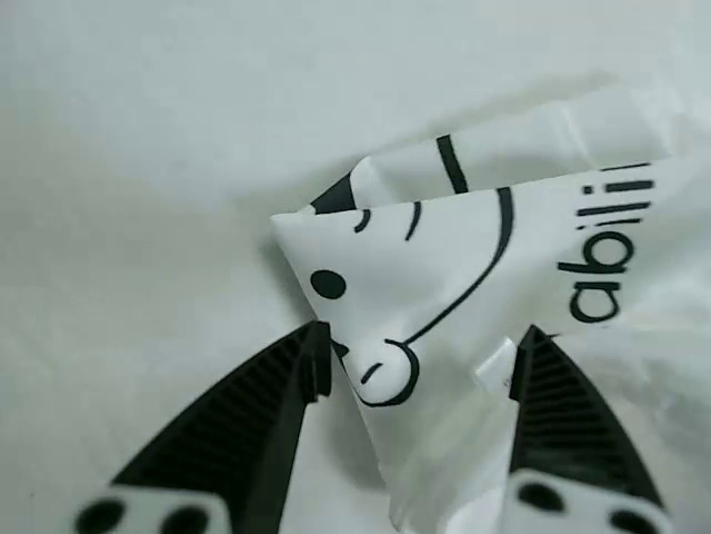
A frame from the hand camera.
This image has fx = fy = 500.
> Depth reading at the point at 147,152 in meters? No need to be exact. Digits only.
0.18
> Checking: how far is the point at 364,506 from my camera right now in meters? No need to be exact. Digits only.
0.22
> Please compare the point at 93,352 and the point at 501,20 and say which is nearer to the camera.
point at 501,20
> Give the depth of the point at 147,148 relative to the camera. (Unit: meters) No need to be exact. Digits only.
0.18
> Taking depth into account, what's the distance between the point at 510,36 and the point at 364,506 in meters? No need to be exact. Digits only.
0.19
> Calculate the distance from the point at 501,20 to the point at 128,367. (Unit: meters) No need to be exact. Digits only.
0.19
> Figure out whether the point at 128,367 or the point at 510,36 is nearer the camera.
point at 510,36
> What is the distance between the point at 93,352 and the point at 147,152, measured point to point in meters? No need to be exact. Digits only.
0.08
